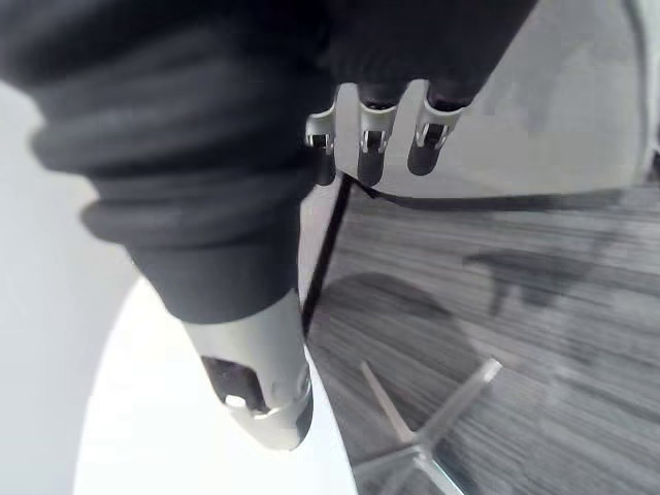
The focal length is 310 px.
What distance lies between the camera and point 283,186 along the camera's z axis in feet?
0.18

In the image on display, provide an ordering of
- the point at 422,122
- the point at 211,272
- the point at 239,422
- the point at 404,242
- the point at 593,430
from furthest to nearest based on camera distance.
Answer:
the point at 404,242
the point at 593,430
the point at 422,122
the point at 239,422
the point at 211,272

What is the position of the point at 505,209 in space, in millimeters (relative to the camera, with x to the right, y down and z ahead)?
(373, -101, 631)

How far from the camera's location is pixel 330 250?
0.95 m

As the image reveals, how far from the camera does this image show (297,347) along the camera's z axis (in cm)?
7.8

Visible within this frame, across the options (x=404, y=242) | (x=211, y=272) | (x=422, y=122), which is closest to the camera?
(x=211, y=272)

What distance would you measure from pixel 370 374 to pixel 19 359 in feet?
2.28

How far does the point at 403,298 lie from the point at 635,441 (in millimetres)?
437

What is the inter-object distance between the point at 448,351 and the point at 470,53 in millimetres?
662

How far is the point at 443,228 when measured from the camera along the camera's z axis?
2.349 feet

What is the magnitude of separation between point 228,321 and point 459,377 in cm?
66.6

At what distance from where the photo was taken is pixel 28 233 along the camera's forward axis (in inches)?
20.98

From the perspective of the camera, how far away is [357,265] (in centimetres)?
86.5

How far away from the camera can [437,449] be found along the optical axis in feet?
2.01

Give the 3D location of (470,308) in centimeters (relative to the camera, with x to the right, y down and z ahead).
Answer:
(30.4, 10.0, 63.5)

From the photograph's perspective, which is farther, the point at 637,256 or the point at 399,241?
the point at 399,241

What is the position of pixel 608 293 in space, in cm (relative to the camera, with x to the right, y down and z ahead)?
(45.9, 5.4, 49.3)

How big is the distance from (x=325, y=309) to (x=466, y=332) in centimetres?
39.6

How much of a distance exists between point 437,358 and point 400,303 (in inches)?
5.81

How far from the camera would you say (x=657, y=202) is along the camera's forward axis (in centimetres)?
47.4

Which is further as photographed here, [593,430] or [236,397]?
[593,430]

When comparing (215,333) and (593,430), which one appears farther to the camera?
(593,430)

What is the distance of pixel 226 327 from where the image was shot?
0.207ft
